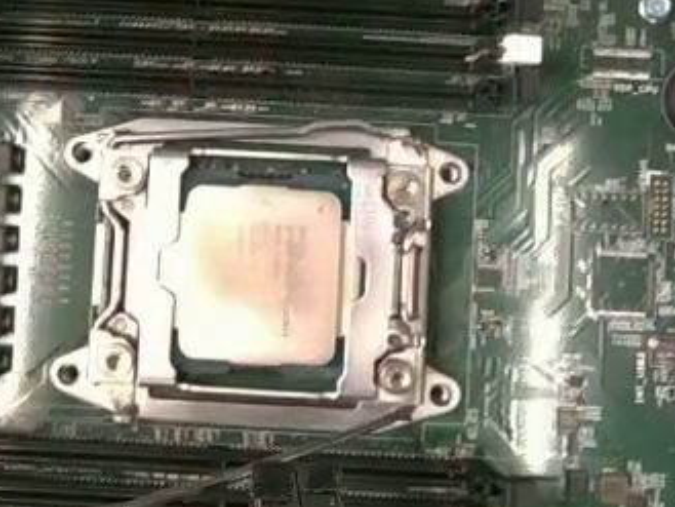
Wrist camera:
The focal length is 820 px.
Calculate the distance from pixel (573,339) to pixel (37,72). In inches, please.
6.0
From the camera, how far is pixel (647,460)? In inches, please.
8.7
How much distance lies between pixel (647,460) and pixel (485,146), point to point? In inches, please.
3.5
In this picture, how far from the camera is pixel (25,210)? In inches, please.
7.8
